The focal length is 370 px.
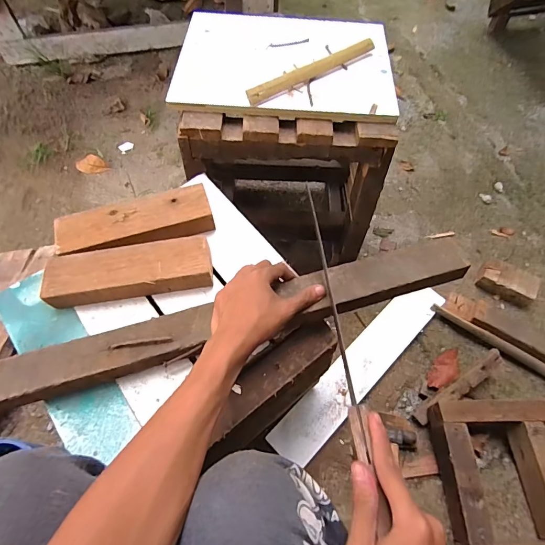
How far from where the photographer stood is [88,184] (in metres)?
1.059

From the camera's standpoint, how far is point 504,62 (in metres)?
1.331

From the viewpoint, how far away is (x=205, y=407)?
311 mm

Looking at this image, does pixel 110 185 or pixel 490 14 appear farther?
pixel 490 14

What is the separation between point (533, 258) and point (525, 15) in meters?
1.146

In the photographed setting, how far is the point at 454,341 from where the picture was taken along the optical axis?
32.46 inches

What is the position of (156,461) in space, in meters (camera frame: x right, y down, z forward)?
(-0.082, 0.134, 0.264)

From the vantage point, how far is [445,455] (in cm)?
65.9

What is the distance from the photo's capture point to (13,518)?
0.242 m

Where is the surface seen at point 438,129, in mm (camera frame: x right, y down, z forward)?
(522, -448, 1167)

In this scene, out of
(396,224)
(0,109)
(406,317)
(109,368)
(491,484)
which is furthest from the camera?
(0,109)

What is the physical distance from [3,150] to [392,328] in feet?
3.971

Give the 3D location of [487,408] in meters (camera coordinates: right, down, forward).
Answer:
(0.397, 0.251, 0.687)

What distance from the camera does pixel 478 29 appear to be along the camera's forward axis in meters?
1.436

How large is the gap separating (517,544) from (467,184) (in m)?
0.841

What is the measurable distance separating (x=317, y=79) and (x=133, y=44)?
1.015m

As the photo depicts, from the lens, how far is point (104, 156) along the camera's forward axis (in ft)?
3.611

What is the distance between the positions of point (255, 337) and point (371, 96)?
1.473ft

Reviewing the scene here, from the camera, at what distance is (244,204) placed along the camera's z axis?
975mm

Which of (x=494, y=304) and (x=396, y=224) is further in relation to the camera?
(x=396, y=224)

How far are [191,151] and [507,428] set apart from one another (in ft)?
2.540

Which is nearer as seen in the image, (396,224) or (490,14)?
(396,224)

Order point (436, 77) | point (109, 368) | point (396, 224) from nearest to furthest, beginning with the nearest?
point (109, 368)
point (396, 224)
point (436, 77)
